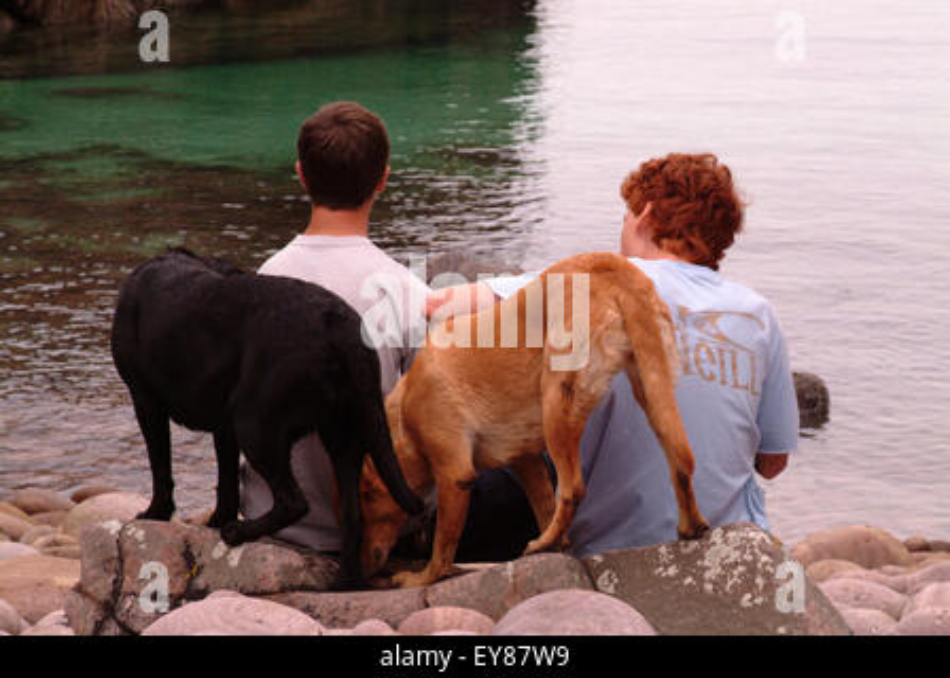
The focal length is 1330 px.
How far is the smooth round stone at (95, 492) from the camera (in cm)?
798.8
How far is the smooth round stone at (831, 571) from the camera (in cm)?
633.8
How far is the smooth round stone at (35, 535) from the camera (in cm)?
694.9
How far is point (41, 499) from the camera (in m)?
7.758
